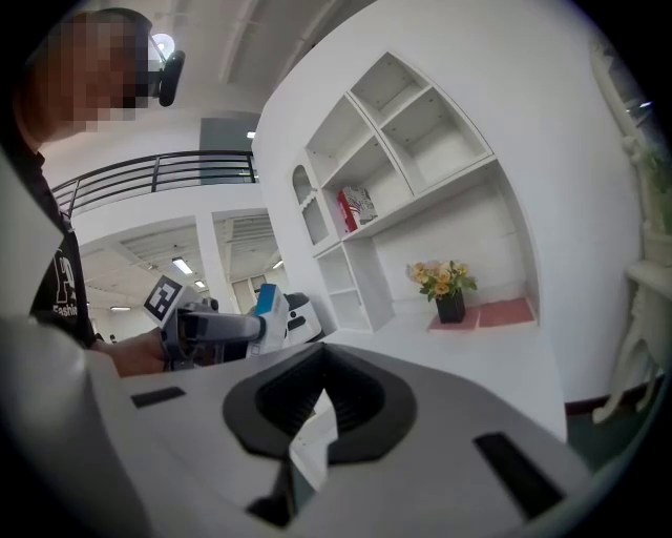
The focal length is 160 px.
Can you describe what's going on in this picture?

A fisheye camera looks out over a gray gripper toward a white wall unit with open shelves and a counter below. On the left, a person with a blurred-out face has a hand on a gray device with a black-and-white square marker. Behind them is a bright, high-ceilinged interior with an upper level and a dark railing.

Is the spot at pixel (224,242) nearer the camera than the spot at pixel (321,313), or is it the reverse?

spot at pixel (321,313)

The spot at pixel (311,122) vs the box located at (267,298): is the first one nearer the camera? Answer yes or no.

no

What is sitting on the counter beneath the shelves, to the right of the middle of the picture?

It's a bunch of yellow and orange flowers in a dark pot.

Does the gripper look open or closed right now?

I can't tell for sure from this view whether the gripper is open or closed.

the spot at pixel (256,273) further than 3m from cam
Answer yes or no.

yes

